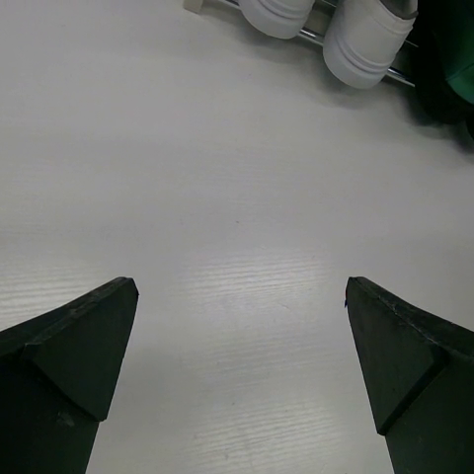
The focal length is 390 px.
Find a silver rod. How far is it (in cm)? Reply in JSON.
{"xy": [306, 34], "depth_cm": 39.0}
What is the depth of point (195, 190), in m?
0.34
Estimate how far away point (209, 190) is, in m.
0.35
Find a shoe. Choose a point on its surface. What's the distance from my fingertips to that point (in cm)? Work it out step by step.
Where the fingertips would meet: pixel (240, 284), depth ~ 14.9 cm
Shoe: pixel (367, 30), depth ~ 34.1 cm
Ahead = object depth - fingertip depth = 34.1 - 14.9 = 19.2 cm
Right of the fingertips ~ 10.6 cm
Down from the fingertips ~ -20.5 cm
Straight-line distance = sqrt(ahead**2 + right**2 + down**2) = sqrt(19.2**2 + 10.6**2 + (-20.5)**2) = 30.0 cm
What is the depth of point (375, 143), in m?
0.43
